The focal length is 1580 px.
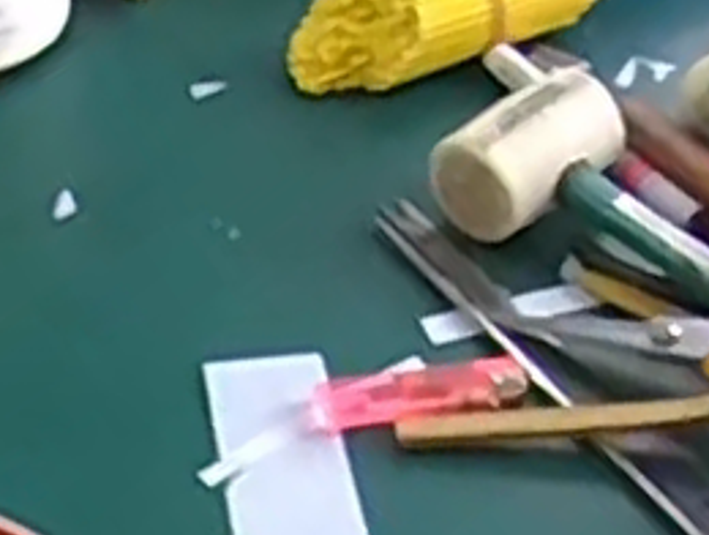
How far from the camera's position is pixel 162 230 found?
66.5cm

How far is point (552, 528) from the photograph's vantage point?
0.537 meters

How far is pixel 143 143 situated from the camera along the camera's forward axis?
27.89 inches

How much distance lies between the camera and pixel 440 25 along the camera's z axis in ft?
2.388

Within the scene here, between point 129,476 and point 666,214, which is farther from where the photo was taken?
point 666,214

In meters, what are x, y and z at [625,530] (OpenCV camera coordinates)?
(0.093, 0.090, 0.539)

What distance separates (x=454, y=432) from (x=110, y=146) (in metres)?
0.230

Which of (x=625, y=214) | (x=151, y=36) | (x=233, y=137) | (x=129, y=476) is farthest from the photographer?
(x=151, y=36)

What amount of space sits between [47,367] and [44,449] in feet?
0.131

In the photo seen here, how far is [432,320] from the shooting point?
62.0cm

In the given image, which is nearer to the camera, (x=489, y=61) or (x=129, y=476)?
(x=129, y=476)

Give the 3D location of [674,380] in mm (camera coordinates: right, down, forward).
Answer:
(119, 42, 585)

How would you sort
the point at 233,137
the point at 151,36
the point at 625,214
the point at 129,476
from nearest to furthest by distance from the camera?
the point at 129,476, the point at 625,214, the point at 233,137, the point at 151,36

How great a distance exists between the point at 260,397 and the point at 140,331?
0.061 m

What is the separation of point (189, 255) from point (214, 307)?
34mm

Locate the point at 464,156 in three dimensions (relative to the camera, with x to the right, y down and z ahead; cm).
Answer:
(4.5, -4.5, 64.0)

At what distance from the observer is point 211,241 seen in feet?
2.160

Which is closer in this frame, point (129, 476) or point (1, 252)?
point (129, 476)

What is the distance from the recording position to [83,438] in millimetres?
579

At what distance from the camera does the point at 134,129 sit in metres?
0.718

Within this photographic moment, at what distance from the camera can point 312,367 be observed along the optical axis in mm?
596

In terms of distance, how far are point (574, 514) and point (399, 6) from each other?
0.281 m

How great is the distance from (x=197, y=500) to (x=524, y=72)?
283 mm
